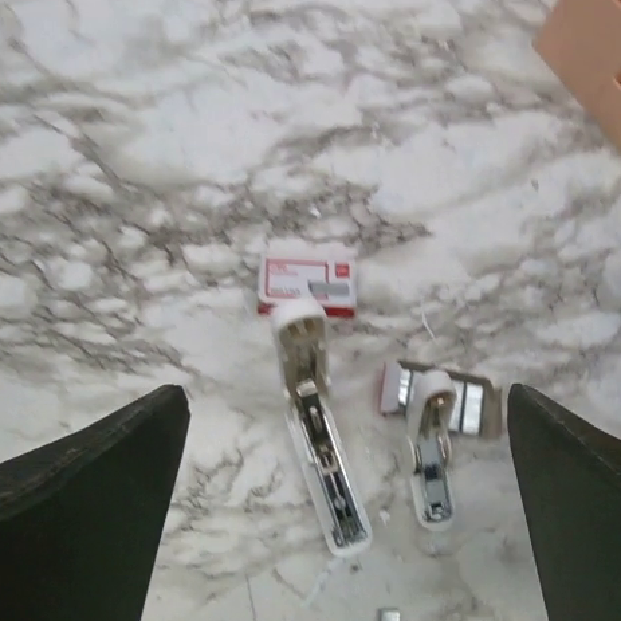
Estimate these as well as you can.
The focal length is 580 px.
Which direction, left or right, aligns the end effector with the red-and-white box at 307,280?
left
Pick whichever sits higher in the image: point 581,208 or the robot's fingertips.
point 581,208
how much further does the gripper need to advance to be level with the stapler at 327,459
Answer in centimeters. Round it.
9
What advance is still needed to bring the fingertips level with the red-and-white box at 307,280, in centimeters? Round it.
20
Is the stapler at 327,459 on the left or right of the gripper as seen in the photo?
left
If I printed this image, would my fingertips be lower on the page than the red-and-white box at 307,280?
yes
